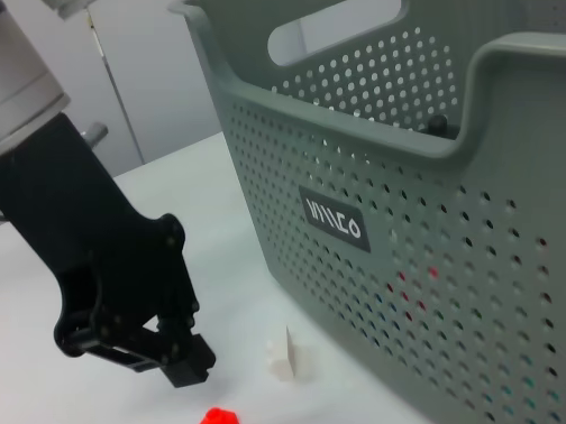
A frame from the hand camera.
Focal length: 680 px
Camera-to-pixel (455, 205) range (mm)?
About 229 mm.
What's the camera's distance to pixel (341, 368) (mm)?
About 375 mm.
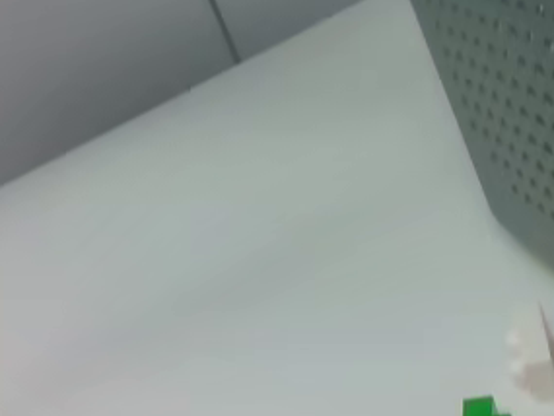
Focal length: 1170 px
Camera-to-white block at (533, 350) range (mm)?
About 369 mm.
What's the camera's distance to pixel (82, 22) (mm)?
About 795 mm.
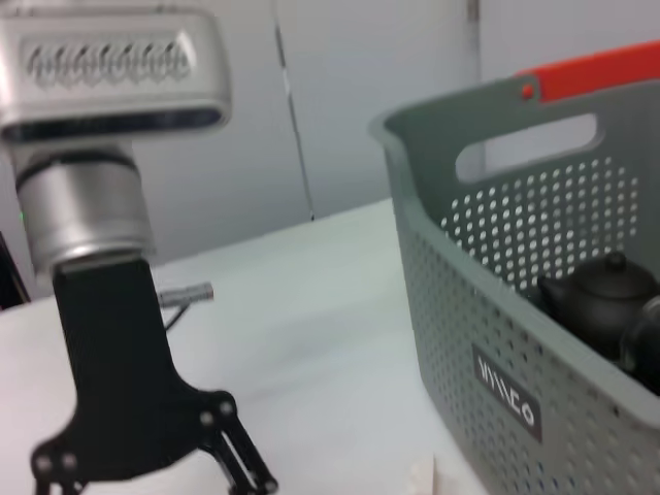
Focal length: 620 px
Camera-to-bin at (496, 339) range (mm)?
About 276 mm.
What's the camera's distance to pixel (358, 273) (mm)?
About 602 mm.
